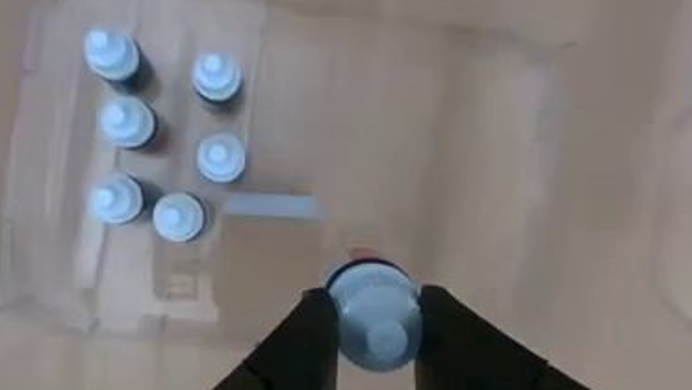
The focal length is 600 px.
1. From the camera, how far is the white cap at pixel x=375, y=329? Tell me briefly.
9.6 cm, roughly.
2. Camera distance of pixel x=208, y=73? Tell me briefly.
Approximately 21.8 cm.
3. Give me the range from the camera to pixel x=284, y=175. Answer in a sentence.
It's roughly 26.4 cm from the lens.
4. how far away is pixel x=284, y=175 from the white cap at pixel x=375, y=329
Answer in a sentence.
They're about 17.4 cm apart.
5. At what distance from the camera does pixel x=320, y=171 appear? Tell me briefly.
26.6 cm, roughly.
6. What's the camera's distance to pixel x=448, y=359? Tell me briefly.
Estimated at 7.9 cm.
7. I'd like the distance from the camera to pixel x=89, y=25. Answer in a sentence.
The depth is 25.4 cm.
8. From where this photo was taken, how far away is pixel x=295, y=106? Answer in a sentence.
The camera is 26.5 cm from pixel x=295, y=106.
